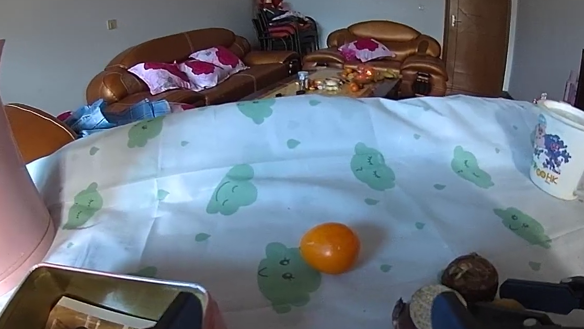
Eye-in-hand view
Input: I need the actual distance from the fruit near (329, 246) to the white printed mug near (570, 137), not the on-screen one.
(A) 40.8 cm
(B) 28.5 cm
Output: (B)
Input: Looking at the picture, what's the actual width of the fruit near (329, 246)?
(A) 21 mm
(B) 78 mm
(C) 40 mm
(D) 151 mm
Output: (C)
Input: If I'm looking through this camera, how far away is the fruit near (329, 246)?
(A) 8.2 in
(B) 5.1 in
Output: (A)
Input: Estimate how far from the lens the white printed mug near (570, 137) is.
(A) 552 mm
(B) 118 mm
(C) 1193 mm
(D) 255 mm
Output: (D)
